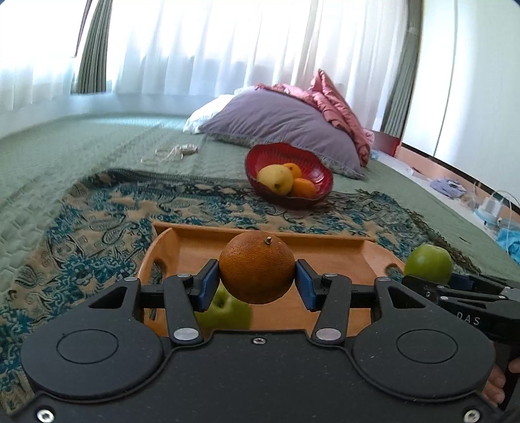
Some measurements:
If the robot picked up the green apple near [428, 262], it would carry it to the wooden tray near [181, 249] by moving it to the left in the frame.
In image terms, the vertical direction the purple pillow near [259, 116] must move to reach the green apple is down.
In this photo, the way the purple pillow near [259, 116] must go, left or right, to reach the green apple is right.
Vertical direction in the photo, the purple pillow near [259, 116] to the wooden tray near [181, 249]: down.
Left/right direction to push the green apple to the orange near [257, 266]: left.
the orange near [257, 266] is the destination; in depth from the camera, the green apple goes closer
The orange near [257, 266] is the target; the vertical direction the purple pillow near [259, 116] needs to travel in the image is down.
the wooden tray near [181, 249] is the destination; in depth from the camera, the green apple goes farther
